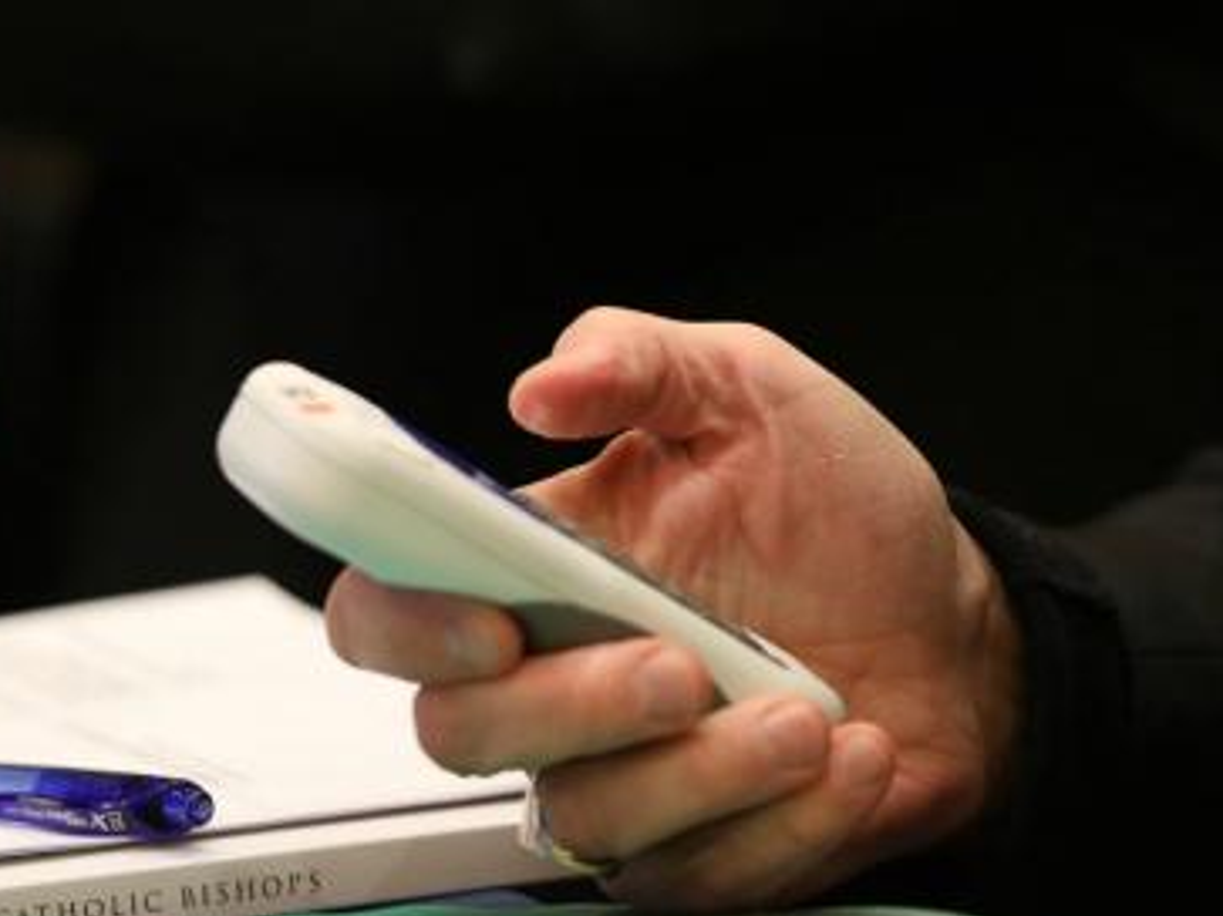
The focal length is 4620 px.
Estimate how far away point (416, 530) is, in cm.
81.7
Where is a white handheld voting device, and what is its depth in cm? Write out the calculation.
Location: (459, 533)
Edges: (230, 419), (843, 708)
Size in the image = √((843 - 230)² + (708 - 419)²) = 678 px
Actual size ≈ 12.0 cm
Distance = focal length · actual size / size in the image = 4620 · 12.0 / 678 = 81.8 cm
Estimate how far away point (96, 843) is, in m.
0.899
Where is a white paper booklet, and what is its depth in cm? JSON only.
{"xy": [183, 722], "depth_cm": 98.0}
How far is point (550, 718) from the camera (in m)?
0.854
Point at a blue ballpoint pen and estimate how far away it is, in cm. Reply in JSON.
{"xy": [48, 796], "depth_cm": 90.5}
